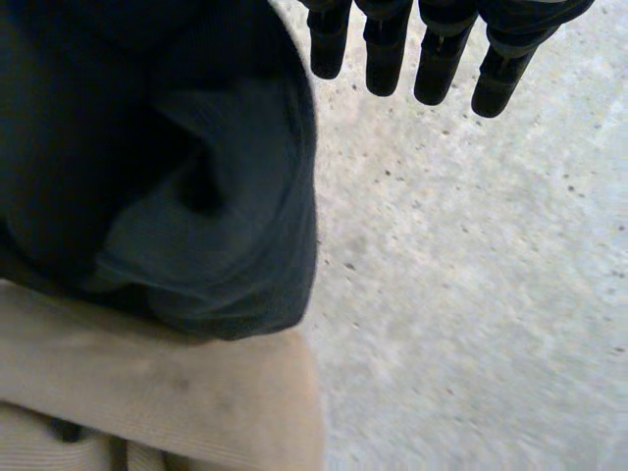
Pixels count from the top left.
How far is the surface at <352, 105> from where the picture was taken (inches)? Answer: Approximately 21.9in.
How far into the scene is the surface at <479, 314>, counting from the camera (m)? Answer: The surface at <479, 314> sits about 0.552m away.
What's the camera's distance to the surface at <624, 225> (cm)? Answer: It's about 58.2cm away.
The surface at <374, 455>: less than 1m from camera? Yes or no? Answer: yes
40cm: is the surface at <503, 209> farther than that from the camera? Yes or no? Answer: yes
